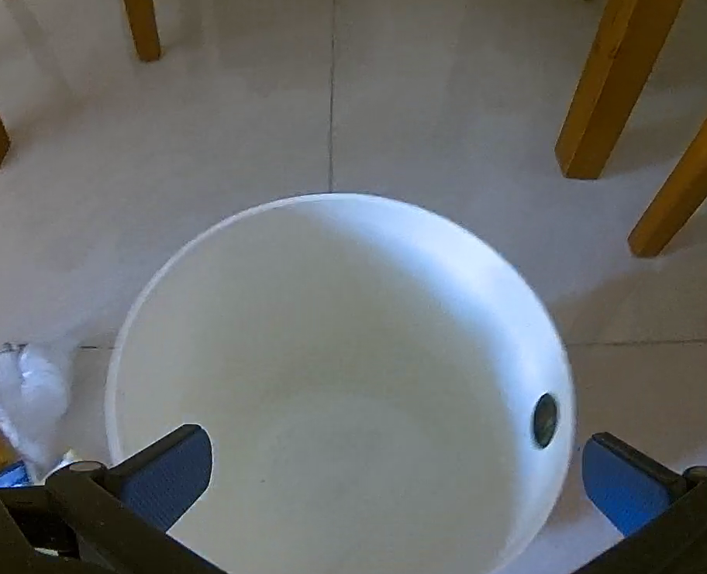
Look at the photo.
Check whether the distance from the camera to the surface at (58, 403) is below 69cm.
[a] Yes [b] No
a
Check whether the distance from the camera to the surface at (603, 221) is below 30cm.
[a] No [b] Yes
a
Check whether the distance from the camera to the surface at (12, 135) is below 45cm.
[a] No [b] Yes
a
